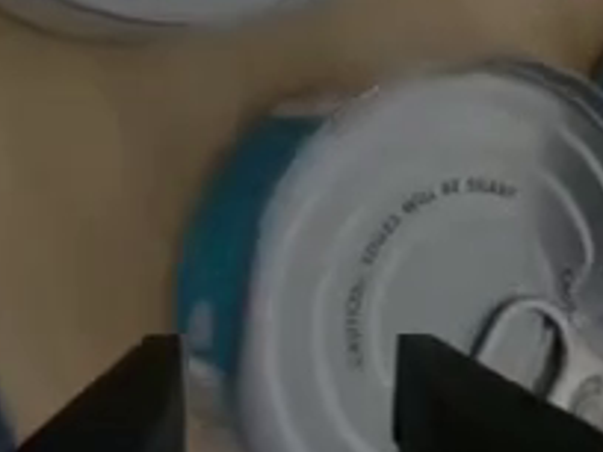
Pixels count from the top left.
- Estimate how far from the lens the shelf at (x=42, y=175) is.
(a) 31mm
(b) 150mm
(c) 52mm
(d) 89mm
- b
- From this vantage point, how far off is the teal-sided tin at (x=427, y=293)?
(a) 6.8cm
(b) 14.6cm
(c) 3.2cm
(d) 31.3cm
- b
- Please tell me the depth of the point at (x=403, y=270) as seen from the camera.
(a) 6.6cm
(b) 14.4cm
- b
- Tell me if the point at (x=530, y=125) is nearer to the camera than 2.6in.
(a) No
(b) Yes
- a
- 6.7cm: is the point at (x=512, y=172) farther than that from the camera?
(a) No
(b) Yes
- b
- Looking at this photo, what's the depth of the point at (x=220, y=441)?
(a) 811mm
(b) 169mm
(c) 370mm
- b
